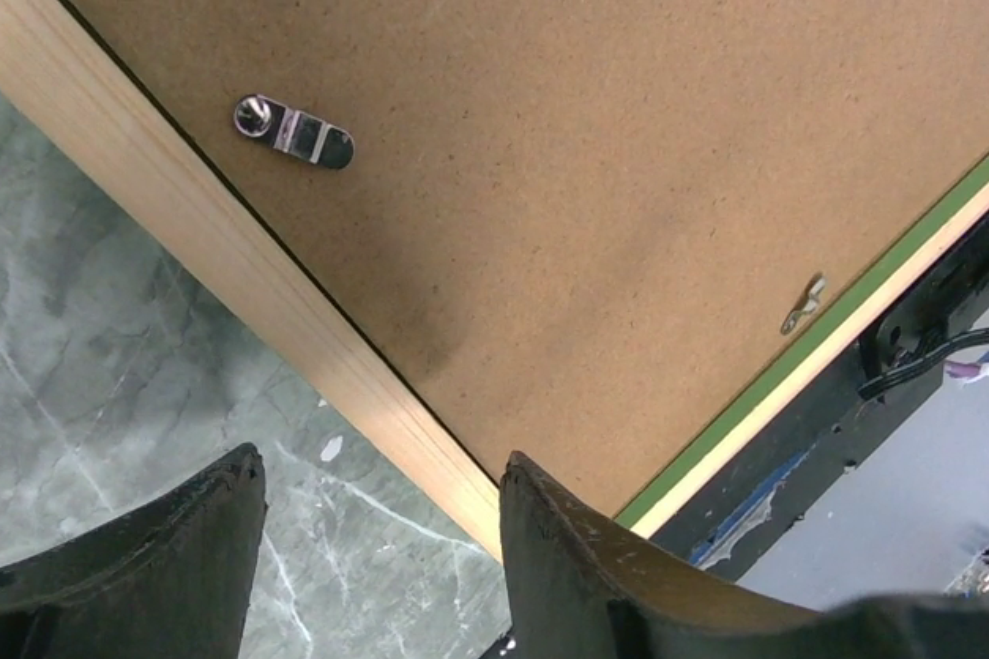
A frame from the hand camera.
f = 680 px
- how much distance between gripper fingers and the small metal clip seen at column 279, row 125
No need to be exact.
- 7 cm
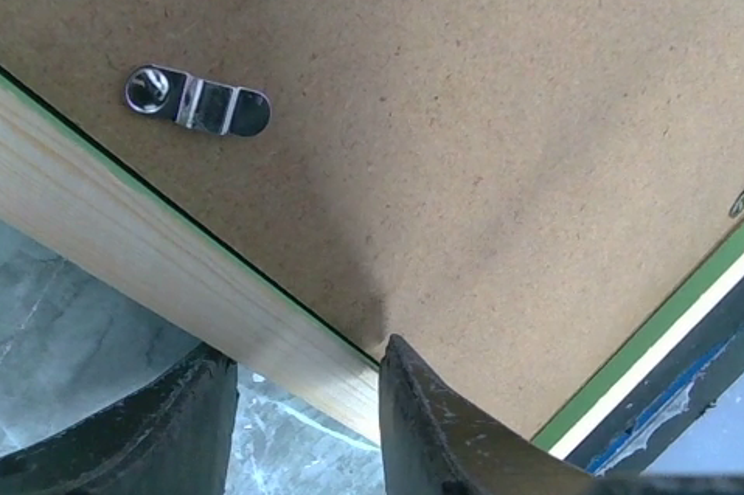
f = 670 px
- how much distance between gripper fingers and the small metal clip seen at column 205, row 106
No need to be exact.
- 6 cm
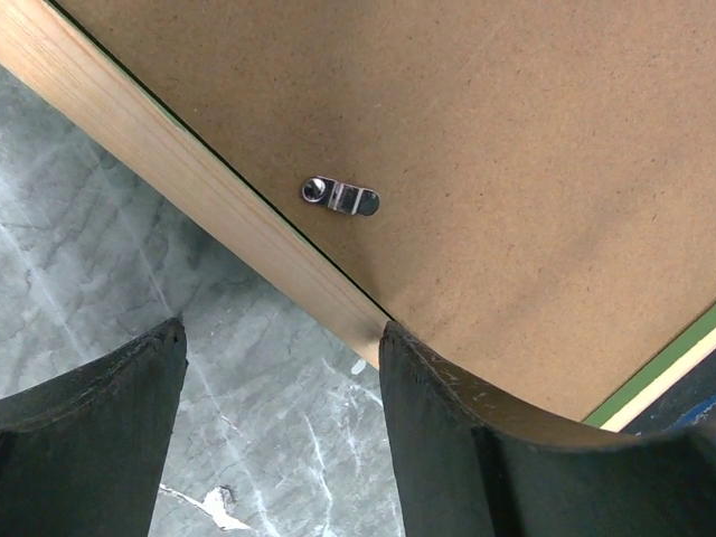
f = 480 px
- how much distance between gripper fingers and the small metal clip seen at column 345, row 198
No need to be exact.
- 5 cm
